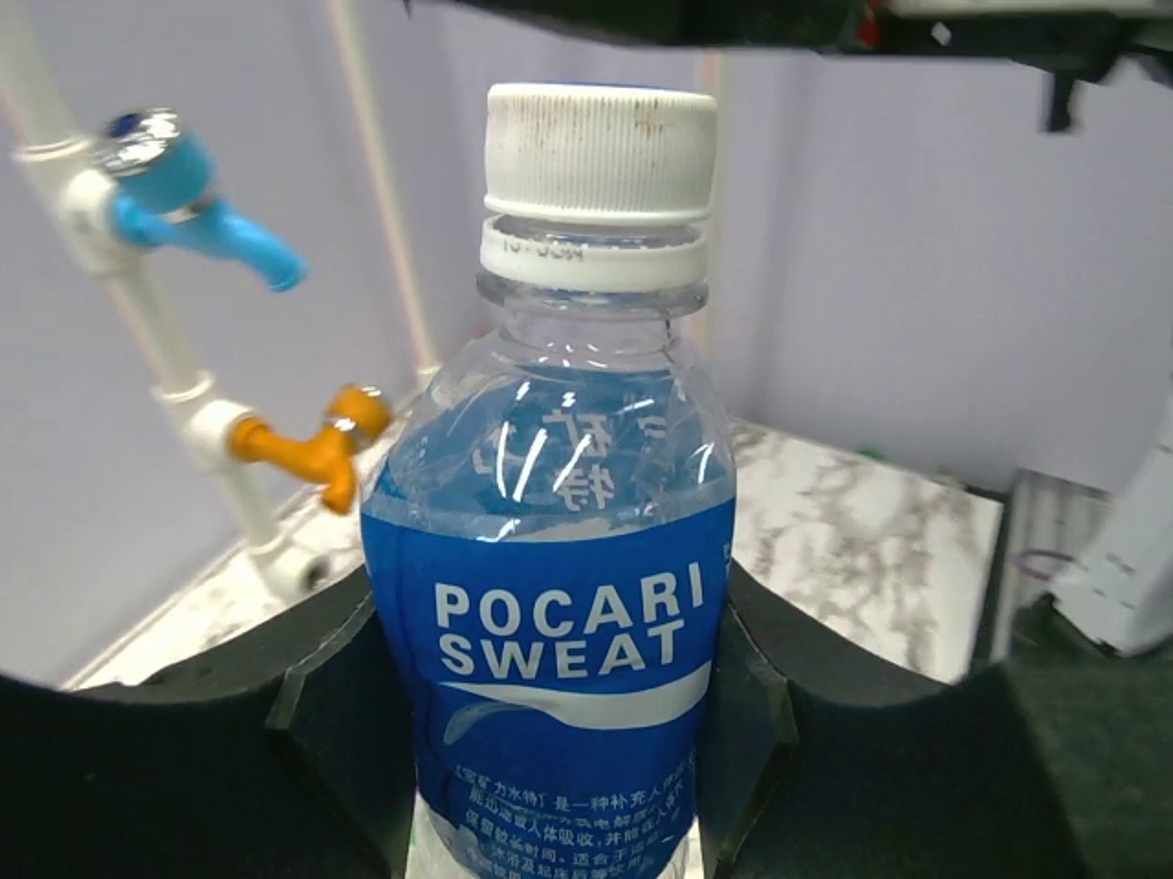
- Suppose the cap seen at (x=576, y=154) is rotated so it points at the orange tap. Does it then point right or left in the camera's view?
- Left
- Which way should the gripper drift, left or right, to steer clear of the orange tap?
- Right
- After exchanging the positions of the orange tap and the cap seen at (x=576, y=154), would the camera see the cap seen at (x=576, y=154) as the nearer of the two?
- No
